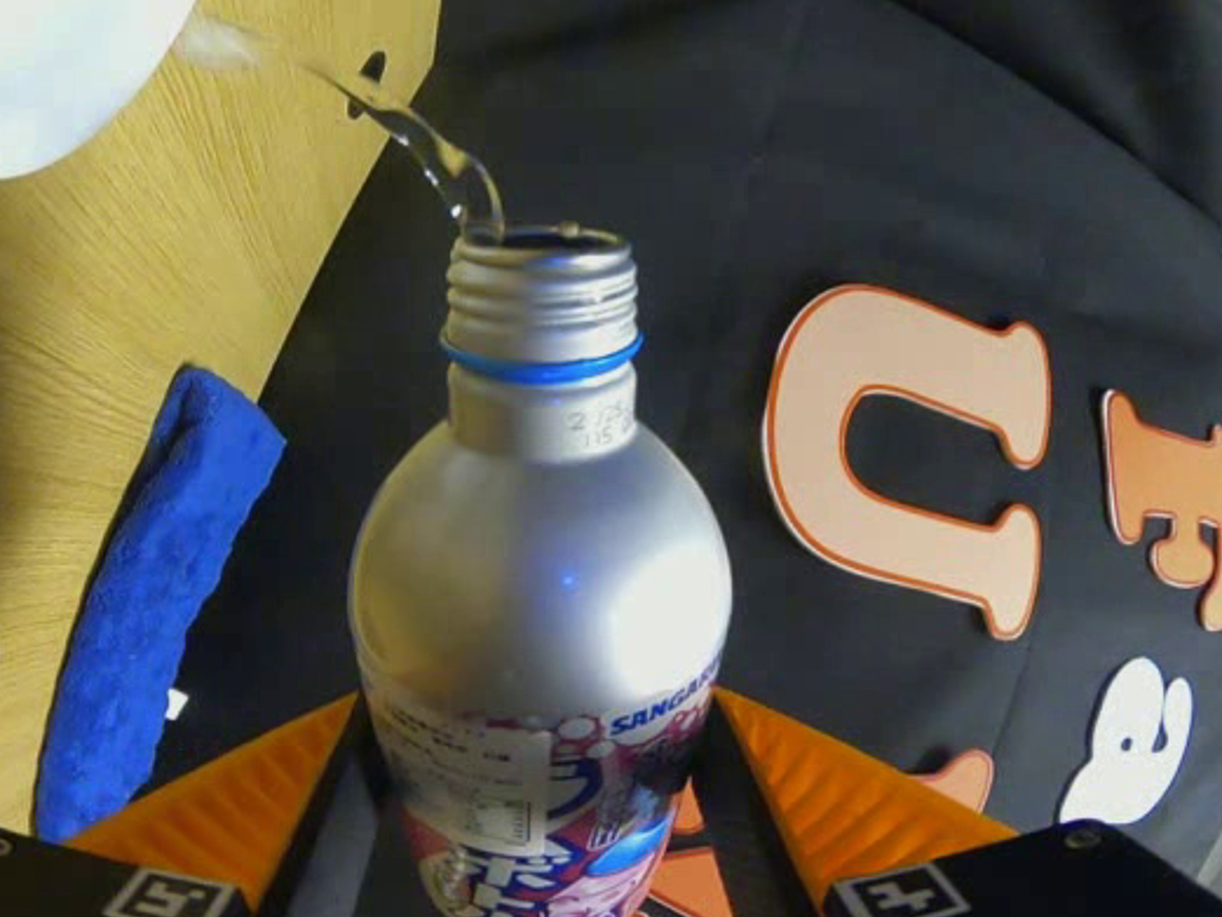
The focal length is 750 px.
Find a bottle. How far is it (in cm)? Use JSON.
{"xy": [540, 587], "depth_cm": 8.5}
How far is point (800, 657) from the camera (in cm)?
49.5
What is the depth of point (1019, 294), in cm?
66.3
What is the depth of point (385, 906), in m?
0.392
